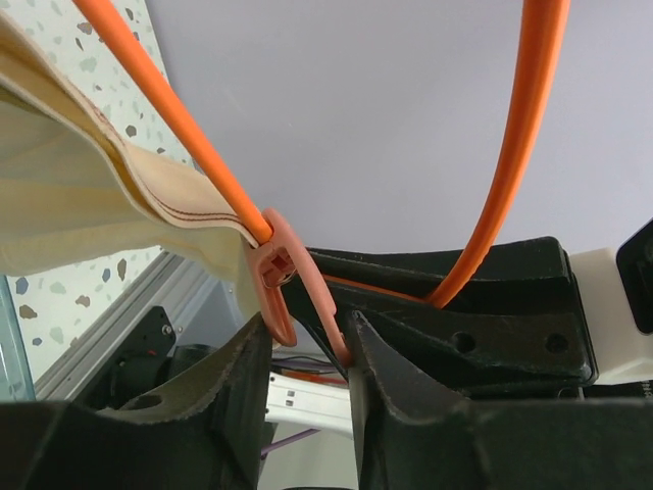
Operator: How far ahead, along the approach direction, is the pink clip at (288, 275) from the gripper fingers? Answer in inches. Tell me briefly.
Robot: Approximately 0.6 inches.
Operator: Give the horizontal offset in the image from the fingertips to the pink clip at (288, 275). Answer in inches. Tell me briefly.
Robot: 0.4 inches to the left, roughly.
